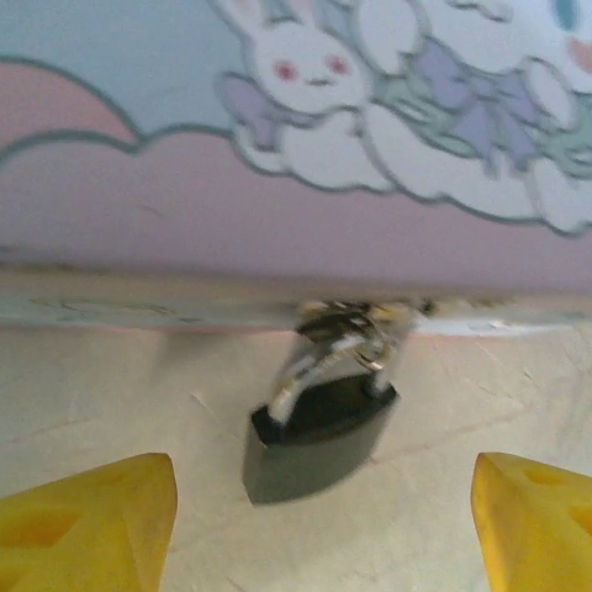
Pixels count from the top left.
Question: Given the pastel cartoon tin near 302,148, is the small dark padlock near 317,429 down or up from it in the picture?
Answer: down

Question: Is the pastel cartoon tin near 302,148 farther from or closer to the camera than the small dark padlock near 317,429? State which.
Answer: closer

